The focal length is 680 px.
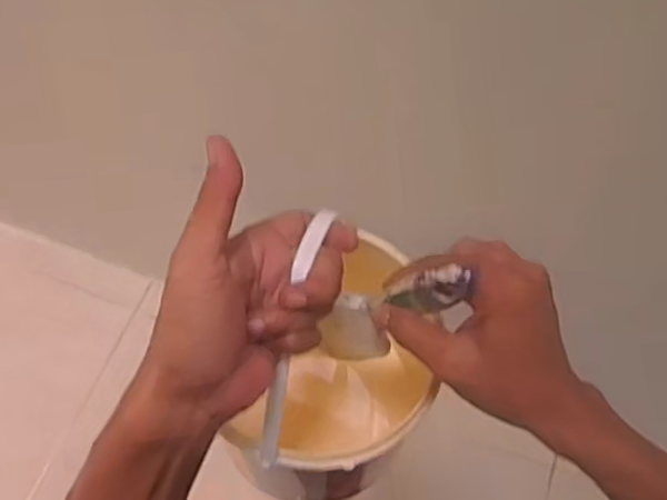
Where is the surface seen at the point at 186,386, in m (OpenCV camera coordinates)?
(-0.070, 0.065, 0.325)

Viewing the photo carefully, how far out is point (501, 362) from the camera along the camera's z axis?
38.7 centimetres

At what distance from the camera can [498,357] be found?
38.7 centimetres

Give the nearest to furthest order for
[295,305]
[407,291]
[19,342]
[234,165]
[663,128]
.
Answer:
[234,165] < [295,305] < [407,291] < [663,128] < [19,342]

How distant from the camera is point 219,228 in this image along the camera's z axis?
0.319 metres

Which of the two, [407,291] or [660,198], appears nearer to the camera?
[407,291]

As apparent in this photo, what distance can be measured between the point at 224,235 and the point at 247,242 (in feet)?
0.137

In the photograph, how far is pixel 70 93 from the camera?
1759 mm

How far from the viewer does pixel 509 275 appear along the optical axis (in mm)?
389

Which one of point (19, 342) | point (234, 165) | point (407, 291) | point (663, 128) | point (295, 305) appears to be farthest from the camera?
point (19, 342)

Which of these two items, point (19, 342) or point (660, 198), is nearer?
point (660, 198)

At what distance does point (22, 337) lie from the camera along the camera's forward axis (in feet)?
5.440

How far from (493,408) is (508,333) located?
1.73 inches

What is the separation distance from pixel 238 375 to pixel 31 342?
4.947 ft

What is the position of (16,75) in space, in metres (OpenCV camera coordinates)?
(-0.785, -0.433, 1.694)

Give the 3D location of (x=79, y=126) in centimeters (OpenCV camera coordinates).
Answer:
(-67.2, -32.8, 181.0)

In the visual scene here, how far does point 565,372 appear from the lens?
410mm

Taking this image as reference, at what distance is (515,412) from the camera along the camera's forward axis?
1.275ft

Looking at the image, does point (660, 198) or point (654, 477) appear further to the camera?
point (660, 198)

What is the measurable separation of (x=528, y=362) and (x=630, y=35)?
41.2 centimetres

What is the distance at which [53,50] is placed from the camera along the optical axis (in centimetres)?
168.5

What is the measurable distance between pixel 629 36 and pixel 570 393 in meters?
0.411

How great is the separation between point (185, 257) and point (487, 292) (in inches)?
6.80
